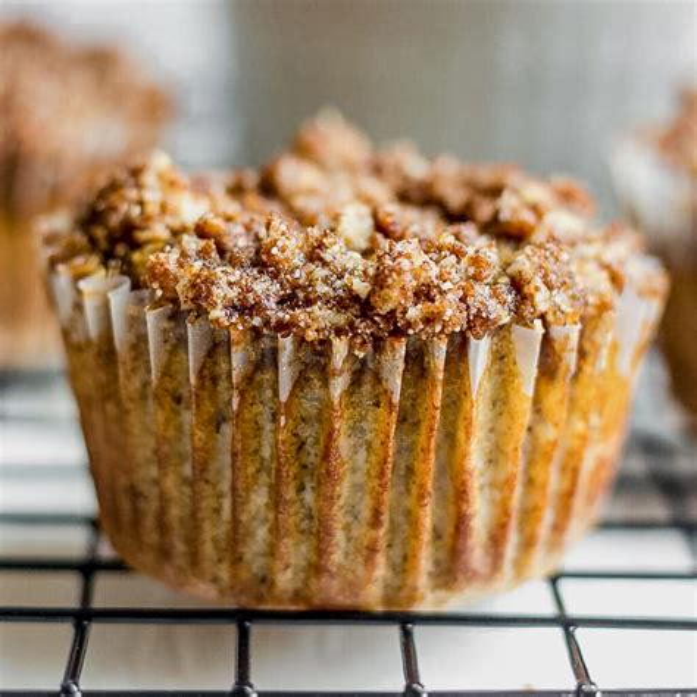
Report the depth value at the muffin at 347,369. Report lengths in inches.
Depth: 7.1 inches.
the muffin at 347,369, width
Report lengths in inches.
roughly 2.5 inches
